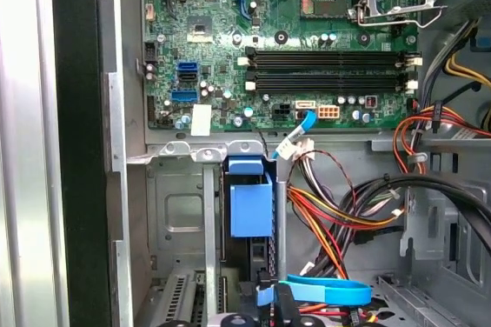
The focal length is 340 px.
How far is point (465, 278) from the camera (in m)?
0.256
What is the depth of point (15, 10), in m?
0.305
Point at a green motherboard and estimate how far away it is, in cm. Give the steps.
Location: (251, 36)
Edges: (144, 42), (416, 42)
Apparent size = 416 - 144 = 272 px
True size ≈ 24.2 cm
Distance = focal length * true size / apparent size = 340 * 24.2 / 272 = 30.2 cm
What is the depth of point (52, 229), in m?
0.323
